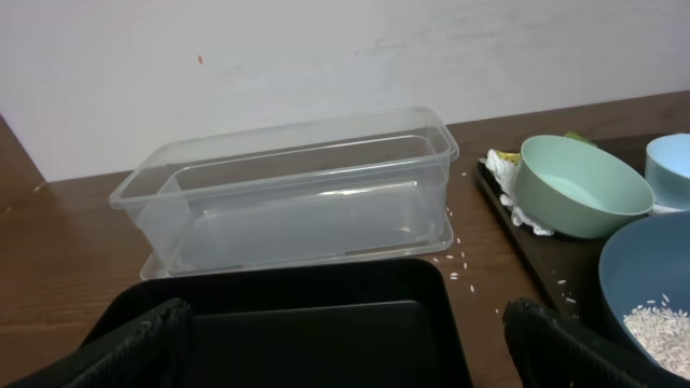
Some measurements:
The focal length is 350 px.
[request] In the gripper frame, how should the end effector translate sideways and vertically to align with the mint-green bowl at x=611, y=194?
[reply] right 26.4 cm, then down 8.0 cm
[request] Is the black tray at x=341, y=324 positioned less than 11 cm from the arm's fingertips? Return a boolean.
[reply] false
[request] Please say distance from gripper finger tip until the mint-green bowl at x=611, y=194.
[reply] 36.7 cm
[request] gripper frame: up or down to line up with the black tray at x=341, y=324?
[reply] down
